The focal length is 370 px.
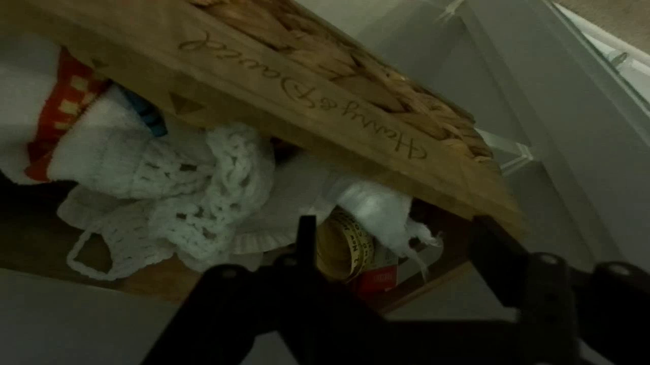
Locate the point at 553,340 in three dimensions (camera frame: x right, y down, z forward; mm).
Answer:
(47, 33, 78)

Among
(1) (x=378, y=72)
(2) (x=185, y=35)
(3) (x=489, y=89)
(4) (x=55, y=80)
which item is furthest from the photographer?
(3) (x=489, y=89)

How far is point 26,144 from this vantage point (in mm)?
188

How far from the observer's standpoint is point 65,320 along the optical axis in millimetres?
437

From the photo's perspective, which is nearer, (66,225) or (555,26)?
(66,225)

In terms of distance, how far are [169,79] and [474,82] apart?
44.4cm

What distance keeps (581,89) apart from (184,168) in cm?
29.9

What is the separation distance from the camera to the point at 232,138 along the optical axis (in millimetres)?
170

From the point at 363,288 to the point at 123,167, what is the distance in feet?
0.690

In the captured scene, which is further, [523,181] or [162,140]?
[523,181]

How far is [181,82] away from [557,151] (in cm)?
31.4

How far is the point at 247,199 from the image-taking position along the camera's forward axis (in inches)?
7.36

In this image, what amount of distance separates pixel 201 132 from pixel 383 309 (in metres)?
0.208

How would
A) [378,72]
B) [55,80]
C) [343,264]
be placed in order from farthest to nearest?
[343,264]
[378,72]
[55,80]

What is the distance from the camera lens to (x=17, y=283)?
42.4 centimetres

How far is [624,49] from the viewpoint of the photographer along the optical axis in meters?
0.679

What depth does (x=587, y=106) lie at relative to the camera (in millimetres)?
286

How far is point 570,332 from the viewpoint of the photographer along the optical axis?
8.2 centimetres

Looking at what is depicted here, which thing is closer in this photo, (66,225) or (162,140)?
(162,140)

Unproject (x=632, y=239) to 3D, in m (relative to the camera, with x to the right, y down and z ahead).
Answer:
(0.197, 0.035, 0.241)

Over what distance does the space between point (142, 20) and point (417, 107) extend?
158 mm

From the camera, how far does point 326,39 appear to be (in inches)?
8.47

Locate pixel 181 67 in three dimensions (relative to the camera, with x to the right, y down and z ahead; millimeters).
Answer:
(-51, -41, 131)
